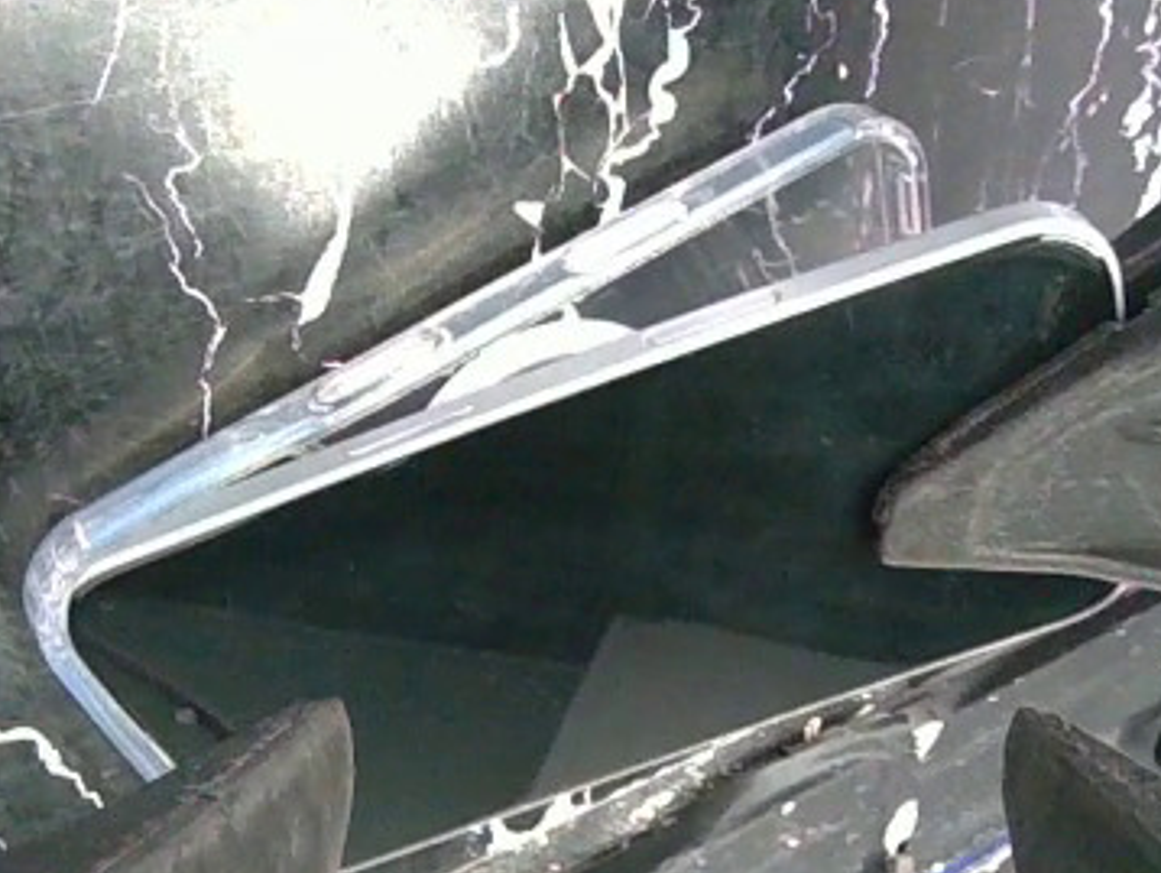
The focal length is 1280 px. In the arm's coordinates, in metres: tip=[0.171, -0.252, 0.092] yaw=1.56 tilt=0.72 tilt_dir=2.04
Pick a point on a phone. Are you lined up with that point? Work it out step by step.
Phone: pixel (601, 563)
Where the gripper would land if lowered vertically: (494, 587)
Gap right in the picture ≈ 0.014 m
Gap up in the picture ≈ 0.002 m
Picture right, in the arm's axes = (cos(yaw), sin(yaw)) = (cos(1.56), sin(1.56)) = (0.011, 1.000)
Picture up, in the arm's axes = (-sin(yaw), cos(yaw)) = (-1.000, 0.011)
Move = gap right × picture right + gap up × picture up = 0.014 × (0.011, 1.000) + 0.002 × (-1.000, 0.011) = (-0.002, 0.014) m
Goal = tip + move = (0.171, -0.252) + (-0.002, 0.014) = (0.169, -0.238) m
Length of the move = √((-0.002)² + 0.014²) = 0.014 m
Lined up (within 0.02 m)? 0.014 < 0.02, so yes
